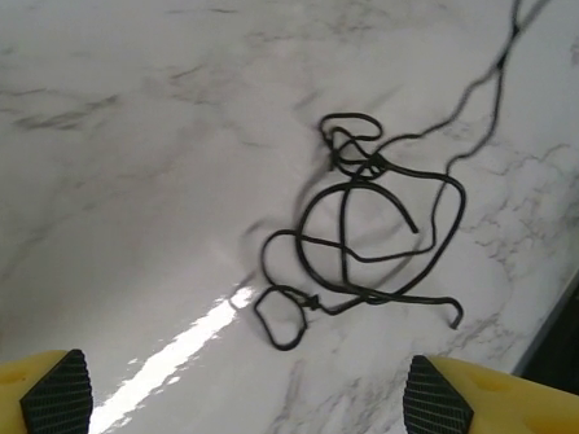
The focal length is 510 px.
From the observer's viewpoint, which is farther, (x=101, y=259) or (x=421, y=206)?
(x=421, y=206)

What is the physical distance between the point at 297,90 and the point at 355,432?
0.132 m

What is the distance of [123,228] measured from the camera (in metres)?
0.144

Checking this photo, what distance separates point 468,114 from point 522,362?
0.132 meters

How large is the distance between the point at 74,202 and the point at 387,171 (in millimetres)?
128

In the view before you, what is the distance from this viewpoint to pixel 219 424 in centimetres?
16.1

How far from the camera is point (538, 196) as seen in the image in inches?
11.29

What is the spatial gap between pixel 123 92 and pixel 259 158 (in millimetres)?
51

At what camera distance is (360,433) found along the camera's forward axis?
0.199 meters

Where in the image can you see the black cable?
(365, 219)

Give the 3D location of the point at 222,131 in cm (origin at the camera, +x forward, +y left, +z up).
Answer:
(16.6, 2.2, 2.8)

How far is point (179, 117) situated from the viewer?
0.157 metres

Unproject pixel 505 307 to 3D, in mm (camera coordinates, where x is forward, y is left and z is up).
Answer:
(264, -109, -46)

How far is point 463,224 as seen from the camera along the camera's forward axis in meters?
0.244

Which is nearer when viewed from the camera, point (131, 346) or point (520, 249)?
point (131, 346)

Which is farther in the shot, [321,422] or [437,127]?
[437,127]

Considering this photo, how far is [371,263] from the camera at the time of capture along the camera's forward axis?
0.206 m

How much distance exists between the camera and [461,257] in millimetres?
243
